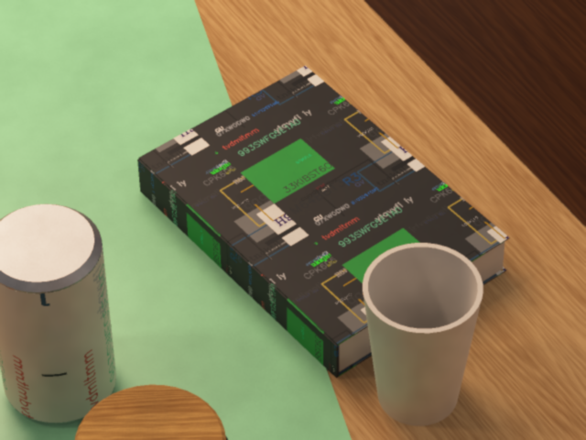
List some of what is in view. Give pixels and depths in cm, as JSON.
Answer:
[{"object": "can", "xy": [54, 314], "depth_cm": 123.0}]

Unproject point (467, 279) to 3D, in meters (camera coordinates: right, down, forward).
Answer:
(0.098, 0.033, 1.264)

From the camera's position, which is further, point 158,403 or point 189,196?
point 189,196

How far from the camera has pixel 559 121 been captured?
2.577 m

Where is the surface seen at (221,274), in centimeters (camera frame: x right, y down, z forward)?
(-4.4, 3.3, 138.1)

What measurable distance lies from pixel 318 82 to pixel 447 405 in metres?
0.264

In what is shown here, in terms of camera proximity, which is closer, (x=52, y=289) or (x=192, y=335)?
(x=52, y=289)

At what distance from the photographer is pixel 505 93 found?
8.565 ft

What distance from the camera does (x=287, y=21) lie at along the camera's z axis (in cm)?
154.2

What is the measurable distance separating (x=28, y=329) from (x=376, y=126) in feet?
0.976

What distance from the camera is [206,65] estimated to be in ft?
4.957

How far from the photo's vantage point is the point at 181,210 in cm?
139.1

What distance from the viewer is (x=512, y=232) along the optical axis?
55.29 inches

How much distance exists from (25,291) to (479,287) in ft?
0.820

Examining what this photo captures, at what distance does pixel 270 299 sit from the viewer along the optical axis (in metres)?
1.347

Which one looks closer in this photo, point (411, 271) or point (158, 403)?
point (158, 403)

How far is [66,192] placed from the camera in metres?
1.431

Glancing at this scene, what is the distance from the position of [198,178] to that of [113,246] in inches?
2.65
